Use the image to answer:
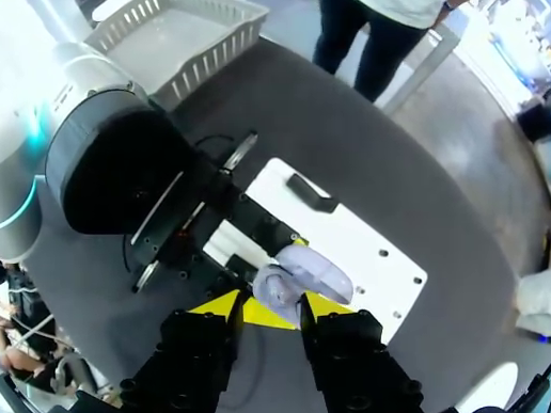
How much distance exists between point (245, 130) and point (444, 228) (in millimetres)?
349

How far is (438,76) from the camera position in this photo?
1.213 metres

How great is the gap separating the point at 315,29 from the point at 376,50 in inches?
33.30

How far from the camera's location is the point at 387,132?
0.314m

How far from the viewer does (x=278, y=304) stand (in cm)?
11.3

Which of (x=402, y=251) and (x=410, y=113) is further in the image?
(x=410, y=113)

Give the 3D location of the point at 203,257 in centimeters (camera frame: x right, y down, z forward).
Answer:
(-4.4, 3.1, 13.1)

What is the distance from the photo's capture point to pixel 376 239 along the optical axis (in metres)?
0.281

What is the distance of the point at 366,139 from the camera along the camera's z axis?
30.9 centimetres

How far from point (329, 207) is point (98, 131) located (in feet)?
0.769

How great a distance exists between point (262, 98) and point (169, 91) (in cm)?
13.5

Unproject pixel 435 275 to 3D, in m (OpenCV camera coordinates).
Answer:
(0.253, 0.109, 0.281)

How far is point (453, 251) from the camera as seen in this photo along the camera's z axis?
28.9 cm

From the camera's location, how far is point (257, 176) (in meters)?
0.286

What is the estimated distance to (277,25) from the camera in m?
1.156

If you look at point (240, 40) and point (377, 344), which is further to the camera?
point (240, 40)

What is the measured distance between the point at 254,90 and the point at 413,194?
0.950 feet

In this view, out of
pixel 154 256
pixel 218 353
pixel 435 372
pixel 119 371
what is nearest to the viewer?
pixel 218 353

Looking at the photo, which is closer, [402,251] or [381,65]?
[402,251]

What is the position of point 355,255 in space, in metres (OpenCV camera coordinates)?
(0.103, 0.064, 0.277)

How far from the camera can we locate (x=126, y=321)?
24.7cm

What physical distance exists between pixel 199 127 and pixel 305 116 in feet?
0.503

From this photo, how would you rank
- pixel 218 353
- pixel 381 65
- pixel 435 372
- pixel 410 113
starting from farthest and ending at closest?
pixel 410 113 → pixel 381 65 → pixel 435 372 → pixel 218 353
